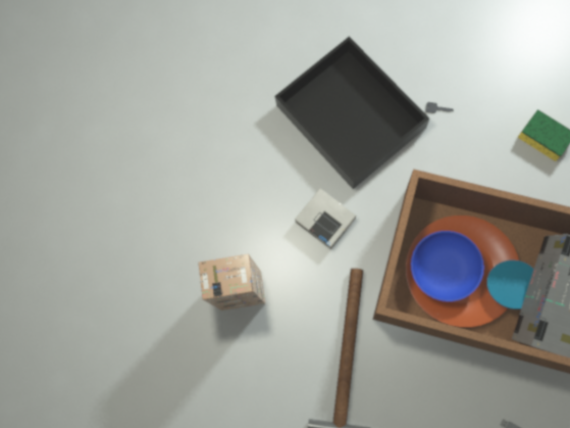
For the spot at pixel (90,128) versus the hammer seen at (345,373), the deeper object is the spot at pixel (90,128).
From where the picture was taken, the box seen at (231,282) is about 98 centimeters away.
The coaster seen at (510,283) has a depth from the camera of 107 centimeters.
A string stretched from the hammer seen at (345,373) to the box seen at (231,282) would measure 27 centimeters.
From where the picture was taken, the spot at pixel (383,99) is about 121 centimeters away.
